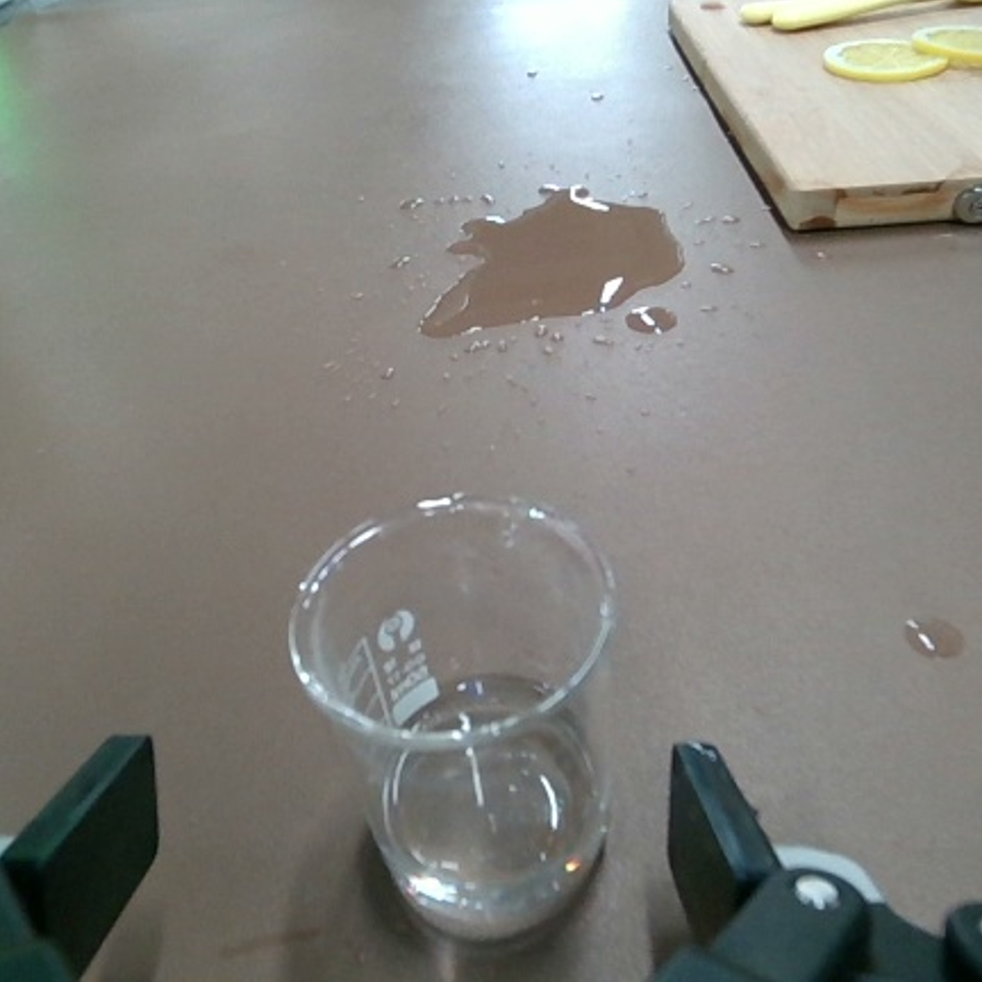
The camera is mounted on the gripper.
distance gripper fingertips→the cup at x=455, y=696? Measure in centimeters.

2.3 centimeters

